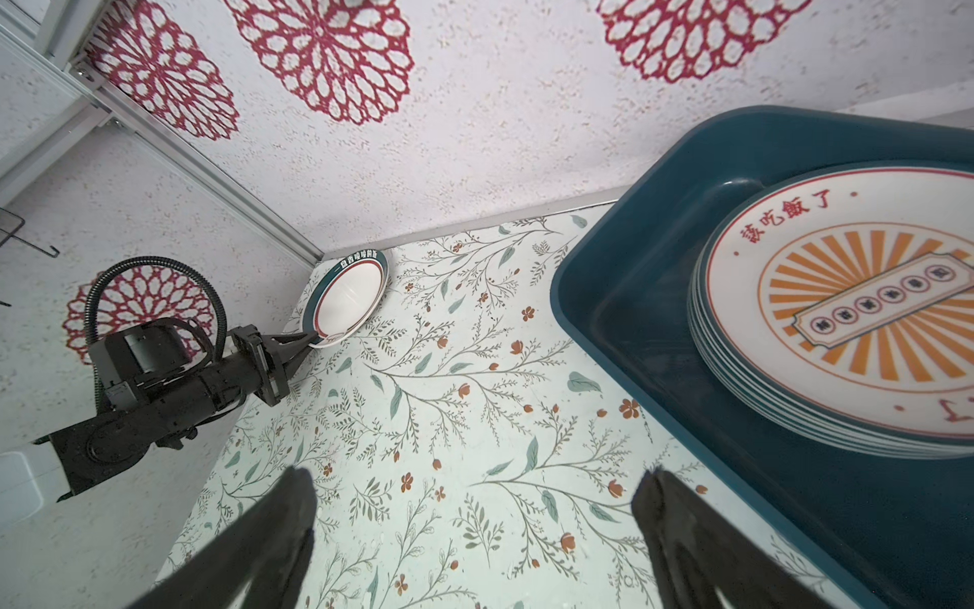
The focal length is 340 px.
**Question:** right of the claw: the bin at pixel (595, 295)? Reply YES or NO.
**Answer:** YES.

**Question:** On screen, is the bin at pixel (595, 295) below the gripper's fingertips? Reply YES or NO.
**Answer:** NO.

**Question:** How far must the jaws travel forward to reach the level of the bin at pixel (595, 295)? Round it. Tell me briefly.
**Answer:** The bin at pixel (595, 295): 23 cm.

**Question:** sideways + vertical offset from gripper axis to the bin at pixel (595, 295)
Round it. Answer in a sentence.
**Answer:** The gripper should go 11 cm to the right and 6 cm down.

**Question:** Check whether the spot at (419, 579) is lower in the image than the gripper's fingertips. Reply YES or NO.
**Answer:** YES.

